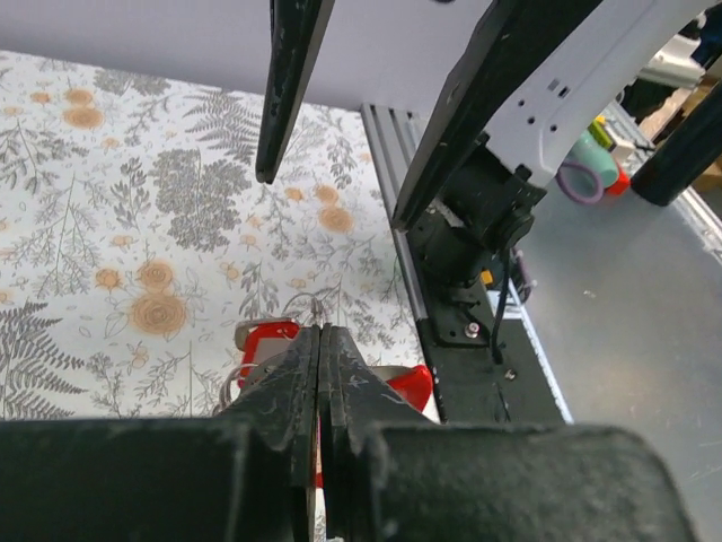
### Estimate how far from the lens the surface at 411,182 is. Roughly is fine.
about 14 centimetres

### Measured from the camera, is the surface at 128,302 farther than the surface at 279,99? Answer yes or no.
yes

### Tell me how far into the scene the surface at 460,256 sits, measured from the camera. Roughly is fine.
about 48 centimetres

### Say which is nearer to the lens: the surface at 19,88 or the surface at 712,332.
the surface at 19,88

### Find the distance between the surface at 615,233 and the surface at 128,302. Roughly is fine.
about 62 centimetres

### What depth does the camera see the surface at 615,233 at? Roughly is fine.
about 69 centimetres

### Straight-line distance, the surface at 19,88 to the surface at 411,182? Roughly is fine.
about 58 centimetres

